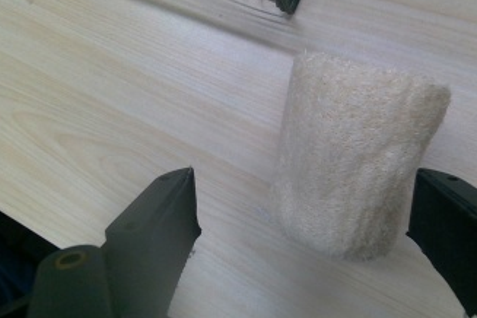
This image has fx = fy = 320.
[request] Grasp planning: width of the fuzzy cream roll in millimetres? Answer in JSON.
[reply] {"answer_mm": 54}
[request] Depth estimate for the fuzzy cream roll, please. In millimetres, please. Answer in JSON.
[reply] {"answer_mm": 111}
